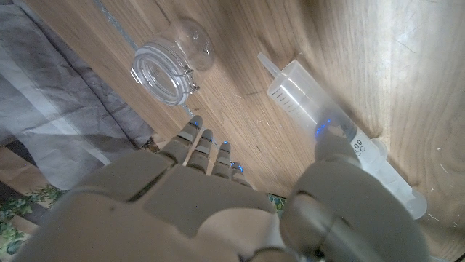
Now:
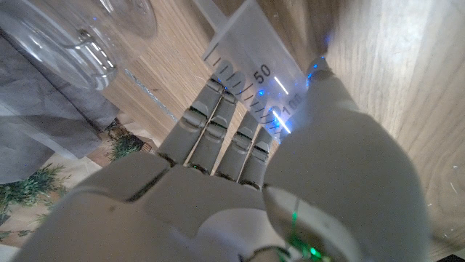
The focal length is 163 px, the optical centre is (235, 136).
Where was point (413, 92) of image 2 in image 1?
[394, 95]
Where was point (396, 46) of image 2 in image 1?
[376, 67]
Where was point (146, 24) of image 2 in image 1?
[206, 61]
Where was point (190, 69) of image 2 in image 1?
[232, 90]
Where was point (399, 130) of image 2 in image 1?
[392, 123]
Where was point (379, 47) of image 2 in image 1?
[367, 68]
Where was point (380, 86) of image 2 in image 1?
[372, 93]
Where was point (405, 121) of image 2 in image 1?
[393, 116]
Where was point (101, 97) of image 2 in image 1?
[140, 119]
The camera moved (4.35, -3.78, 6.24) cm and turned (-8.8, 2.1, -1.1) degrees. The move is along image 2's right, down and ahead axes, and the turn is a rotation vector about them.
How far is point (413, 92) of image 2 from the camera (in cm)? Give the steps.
Match in image 1: (394, 95)
Lens distortion: small
With the camera's turn undone = (394, 95) rotated by (8.8, -2.1, 1.1) degrees = (391, 72)
Shift in x = 391 − 413 = -22 px
Pixels from centre = 391 − 235 = 156 px
Depth = (focal length × move right − pixels from centre × move ahead) / shift = (163 × 4.35 − 156 × 6.24) / (-22) = (709.05 − 973.44) / (-22) = -264.39 / (-22) = 12.0 cm
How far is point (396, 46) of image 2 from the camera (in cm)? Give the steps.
Match in image 1: (376, 67)
Lens distortion: small, but non-square pixels can throw off triangulation
Depth ≈ 10.3 cm
